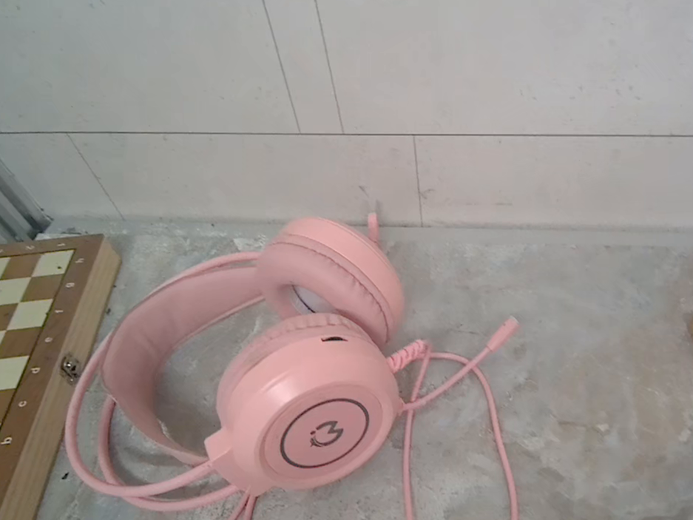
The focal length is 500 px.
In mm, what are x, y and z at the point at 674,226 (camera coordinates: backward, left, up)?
(-422, -304, 32)

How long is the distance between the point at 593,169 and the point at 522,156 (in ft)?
0.21

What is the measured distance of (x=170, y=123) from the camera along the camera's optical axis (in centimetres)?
49.3

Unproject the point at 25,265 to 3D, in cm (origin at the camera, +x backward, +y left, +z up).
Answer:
(-47.5, 25.1, -1.1)

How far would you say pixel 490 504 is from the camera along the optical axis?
0.28 meters

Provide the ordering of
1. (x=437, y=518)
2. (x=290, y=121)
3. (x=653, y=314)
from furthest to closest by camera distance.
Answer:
(x=290, y=121) → (x=653, y=314) → (x=437, y=518)

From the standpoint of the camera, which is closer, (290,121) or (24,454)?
(24,454)

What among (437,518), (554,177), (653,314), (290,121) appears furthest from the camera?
(290,121)

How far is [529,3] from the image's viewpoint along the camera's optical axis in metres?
0.35

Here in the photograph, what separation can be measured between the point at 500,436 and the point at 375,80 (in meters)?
0.27

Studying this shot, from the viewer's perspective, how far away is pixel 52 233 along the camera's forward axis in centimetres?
58.5

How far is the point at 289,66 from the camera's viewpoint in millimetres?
432

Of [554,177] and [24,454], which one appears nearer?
[24,454]

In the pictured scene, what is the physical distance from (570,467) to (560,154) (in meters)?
0.25

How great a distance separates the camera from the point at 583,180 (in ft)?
1.39

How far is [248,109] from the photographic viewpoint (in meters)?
0.47

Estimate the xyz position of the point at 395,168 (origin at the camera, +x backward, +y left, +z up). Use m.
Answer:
(-0.465, -0.047, 0.073)

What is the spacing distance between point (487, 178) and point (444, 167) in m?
0.04

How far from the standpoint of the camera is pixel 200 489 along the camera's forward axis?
1.099ft

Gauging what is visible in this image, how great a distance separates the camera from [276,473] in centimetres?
28.3

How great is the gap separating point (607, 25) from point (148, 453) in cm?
42.3

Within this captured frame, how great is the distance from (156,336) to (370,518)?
206 mm
